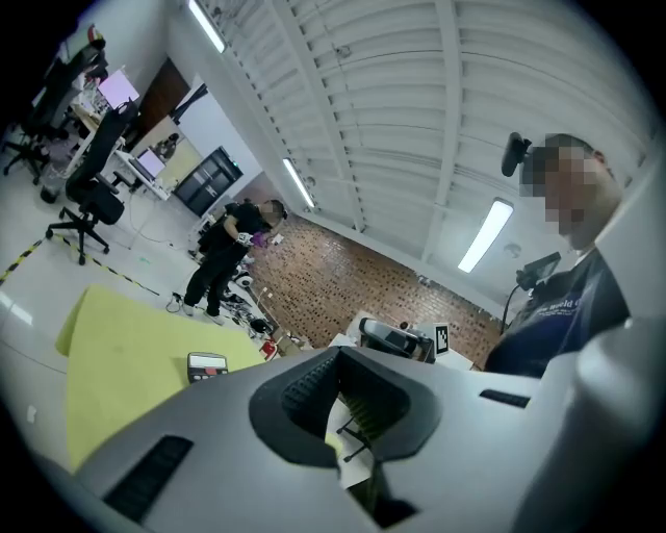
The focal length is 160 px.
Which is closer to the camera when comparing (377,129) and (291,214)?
(377,129)

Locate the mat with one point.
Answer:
(113,354)

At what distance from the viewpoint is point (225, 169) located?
5.655 m

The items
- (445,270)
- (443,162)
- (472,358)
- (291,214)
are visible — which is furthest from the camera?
(291,214)

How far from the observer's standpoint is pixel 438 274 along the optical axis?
8.103 ft

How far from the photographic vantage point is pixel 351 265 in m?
3.081

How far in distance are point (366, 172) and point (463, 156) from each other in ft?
4.410

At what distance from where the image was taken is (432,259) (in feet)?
8.607

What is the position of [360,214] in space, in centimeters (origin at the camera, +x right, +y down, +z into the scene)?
(48.1, -108.6, 311.0)

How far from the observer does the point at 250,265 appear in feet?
13.088

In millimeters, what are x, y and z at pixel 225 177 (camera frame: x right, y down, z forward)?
(-5185, -4217, 5849)

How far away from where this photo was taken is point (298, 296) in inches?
122.74

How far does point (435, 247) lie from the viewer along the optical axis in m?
2.427

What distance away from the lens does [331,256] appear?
3.335 m

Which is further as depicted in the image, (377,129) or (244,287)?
(244,287)

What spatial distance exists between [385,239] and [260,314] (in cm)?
294.2

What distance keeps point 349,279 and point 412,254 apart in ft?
4.228

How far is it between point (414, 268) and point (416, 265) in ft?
0.189

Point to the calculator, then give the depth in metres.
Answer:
(207, 364), 0.293 metres
